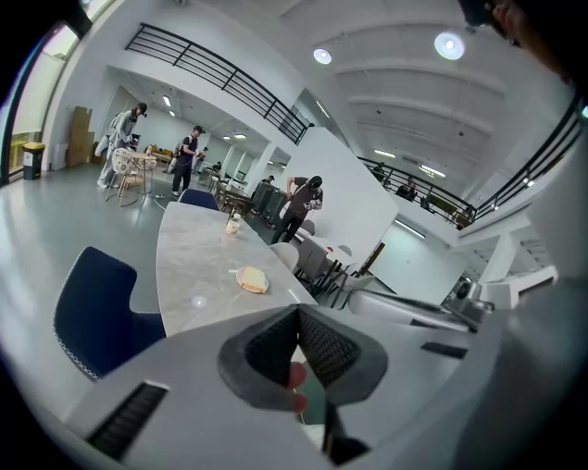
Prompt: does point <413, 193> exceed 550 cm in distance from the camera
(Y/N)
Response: N

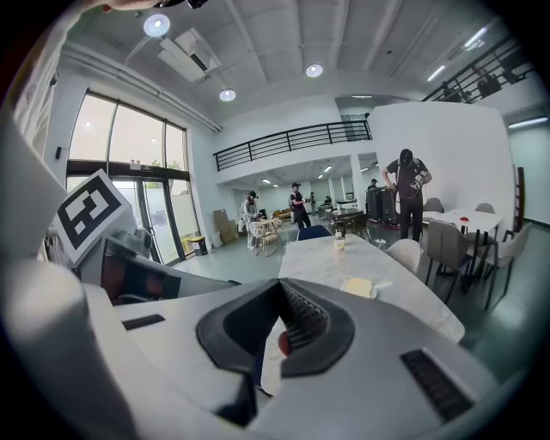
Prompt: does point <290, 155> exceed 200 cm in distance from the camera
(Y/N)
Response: Y

